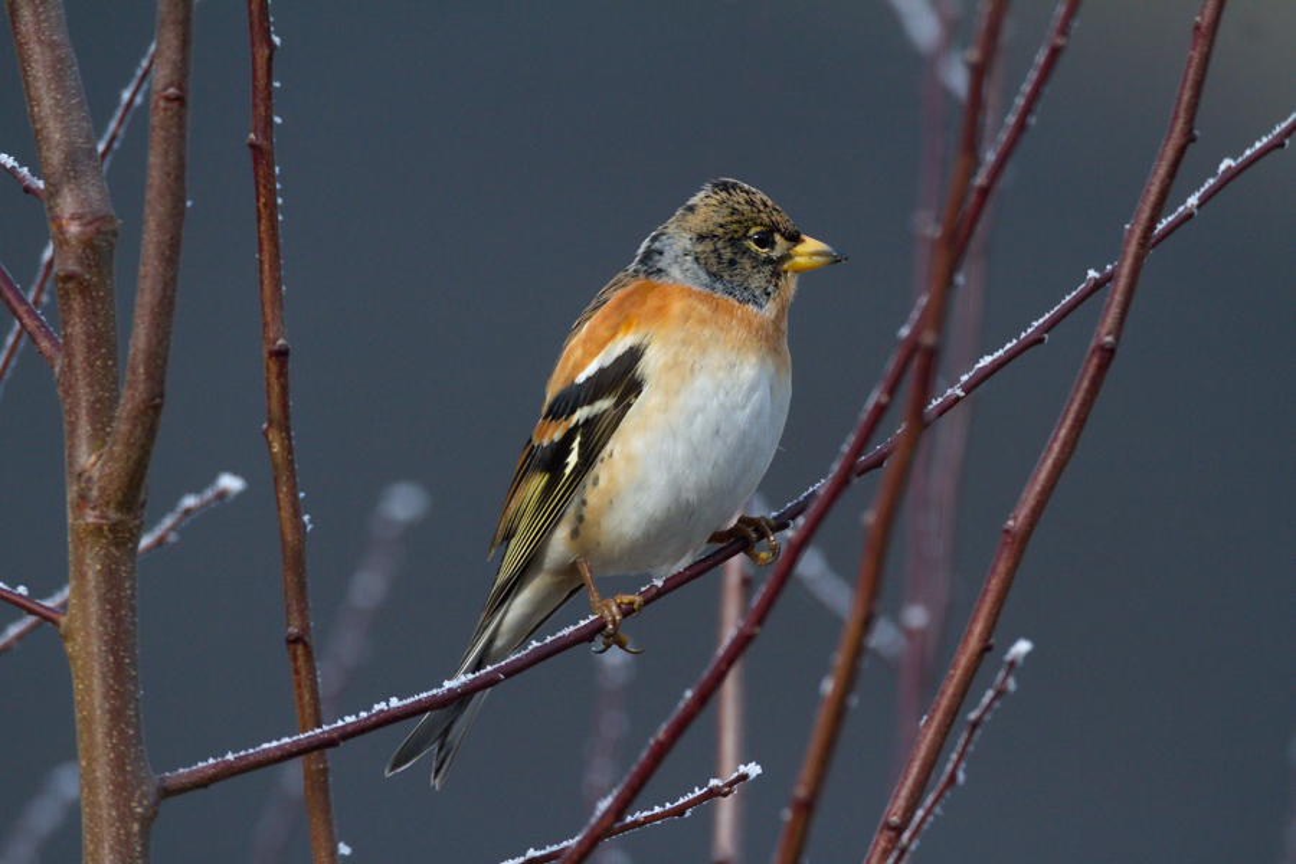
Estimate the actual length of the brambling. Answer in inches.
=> 6.2 inches.
